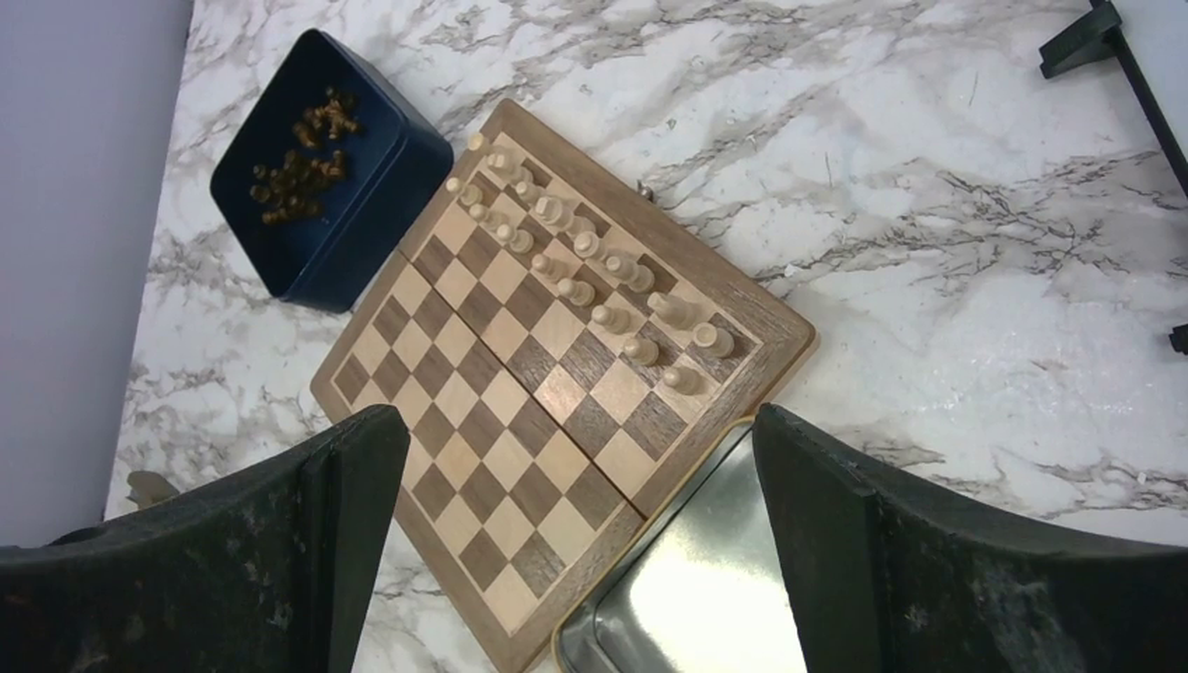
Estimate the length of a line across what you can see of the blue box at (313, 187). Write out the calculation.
True size ≈ 19.8 cm
Edge pixels: (255, 268), (389, 83)
Apparent size = √((389 - 255)² + (268 - 83)²) = 228 px
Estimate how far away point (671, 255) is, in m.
0.370
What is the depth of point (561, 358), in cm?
39.4
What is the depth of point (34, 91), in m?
0.650
